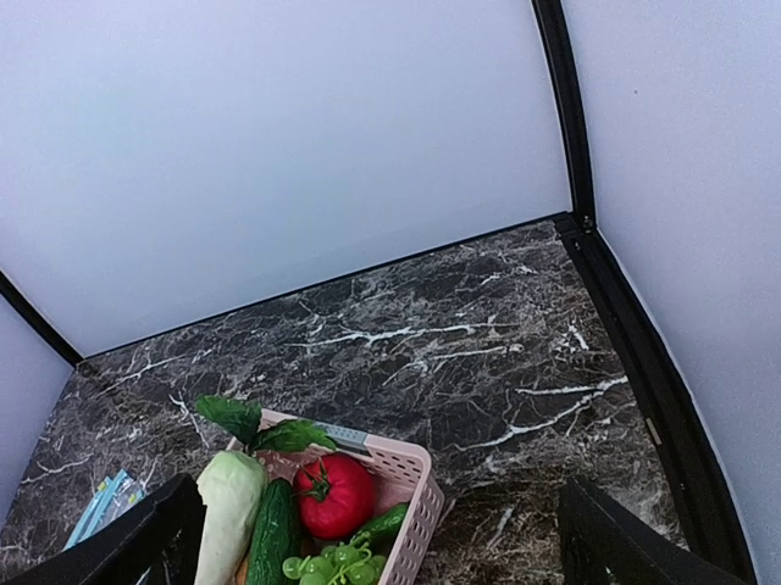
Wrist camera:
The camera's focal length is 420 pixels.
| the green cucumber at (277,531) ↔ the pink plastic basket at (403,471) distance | 4.7 in |
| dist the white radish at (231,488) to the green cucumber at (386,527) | 5.2 in |
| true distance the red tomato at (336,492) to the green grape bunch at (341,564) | 3.1 in |
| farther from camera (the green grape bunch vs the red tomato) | the red tomato |
